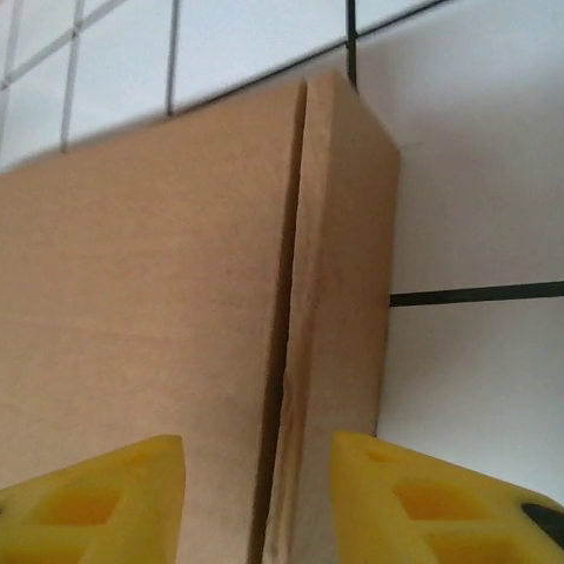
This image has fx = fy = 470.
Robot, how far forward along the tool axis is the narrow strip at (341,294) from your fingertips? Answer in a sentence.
The gripper's remaining advance to be level with the narrow strip at (341,294) is 1.5 inches.
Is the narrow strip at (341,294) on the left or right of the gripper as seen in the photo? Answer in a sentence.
With the gripper as reference, the narrow strip at (341,294) sits to the right.
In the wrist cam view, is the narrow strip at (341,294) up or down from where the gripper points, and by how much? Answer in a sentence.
Seen from the wrist camera, the narrow strip at (341,294) sits off the gripper axis vertically, at 0.7 inches up.
